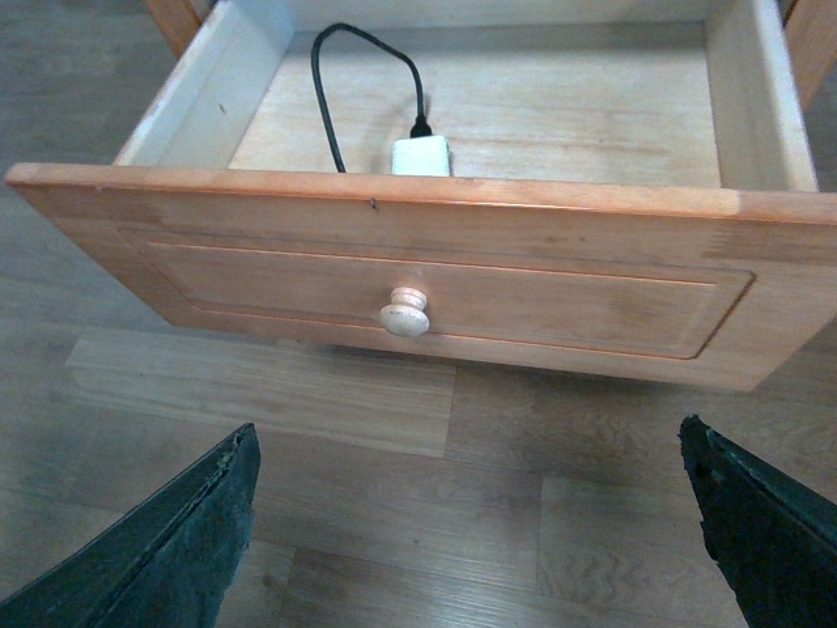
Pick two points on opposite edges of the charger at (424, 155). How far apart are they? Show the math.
Real size ~ 3.7 cm
Edge pixels: (392, 155), (449, 155)
Apparent size = 449 - 392 = 57 px
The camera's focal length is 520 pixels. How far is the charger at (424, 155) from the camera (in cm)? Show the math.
Distance from the camera = focal length * real size / apparent size = 520 * 3.7 / 57 = 33.8 cm
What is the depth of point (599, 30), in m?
0.400
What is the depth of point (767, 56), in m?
0.264
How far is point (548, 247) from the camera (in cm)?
21.2
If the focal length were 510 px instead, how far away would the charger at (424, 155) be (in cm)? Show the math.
Distance from the camera = focal length * real size / apparent size = 510 * 3.7 / 57 = 33.1 cm
